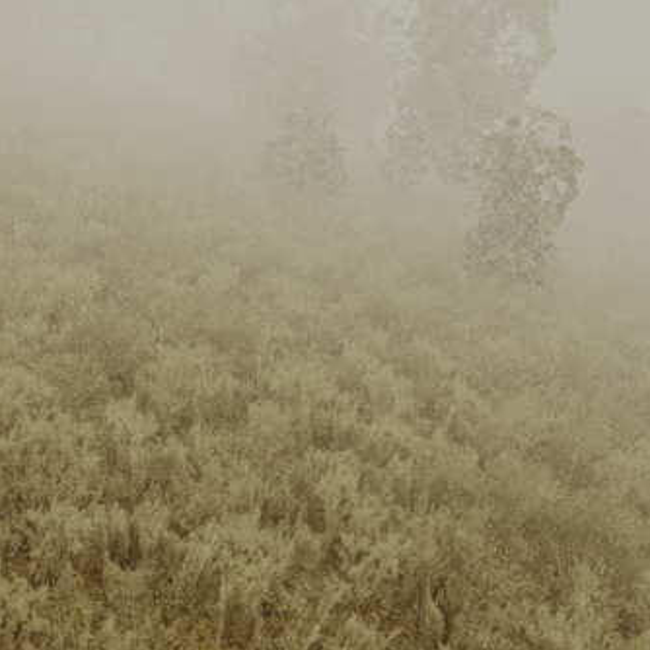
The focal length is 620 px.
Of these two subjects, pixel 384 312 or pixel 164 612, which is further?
pixel 384 312

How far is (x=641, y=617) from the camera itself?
4.64 m

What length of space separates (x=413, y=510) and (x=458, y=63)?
45.3 feet

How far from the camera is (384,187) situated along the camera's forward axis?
17.2 metres

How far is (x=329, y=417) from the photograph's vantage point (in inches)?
231

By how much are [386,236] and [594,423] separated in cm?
638

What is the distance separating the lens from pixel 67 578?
3.72 m

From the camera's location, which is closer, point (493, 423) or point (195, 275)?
point (493, 423)

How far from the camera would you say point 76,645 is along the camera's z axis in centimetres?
331

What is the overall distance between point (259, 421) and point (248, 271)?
13.4ft

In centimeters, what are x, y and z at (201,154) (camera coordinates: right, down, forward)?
(-340, -470, 1637)

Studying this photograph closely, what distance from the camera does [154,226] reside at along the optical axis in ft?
29.4

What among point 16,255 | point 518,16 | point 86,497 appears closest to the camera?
point 86,497

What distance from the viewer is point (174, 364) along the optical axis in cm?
539

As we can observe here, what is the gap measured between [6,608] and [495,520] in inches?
128

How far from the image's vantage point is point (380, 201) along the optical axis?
1702cm

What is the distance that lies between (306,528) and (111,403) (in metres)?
1.77

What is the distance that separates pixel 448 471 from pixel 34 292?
161 inches

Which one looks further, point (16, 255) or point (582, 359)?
point (582, 359)

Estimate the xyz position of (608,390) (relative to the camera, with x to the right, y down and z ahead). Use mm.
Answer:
(3432, 725, 8263)

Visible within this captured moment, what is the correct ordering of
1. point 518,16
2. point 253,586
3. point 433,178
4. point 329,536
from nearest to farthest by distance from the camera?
point 253,586, point 329,536, point 518,16, point 433,178

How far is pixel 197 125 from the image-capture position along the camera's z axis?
22133 mm

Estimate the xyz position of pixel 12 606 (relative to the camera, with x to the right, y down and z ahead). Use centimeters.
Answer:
(-154, 136, 316)
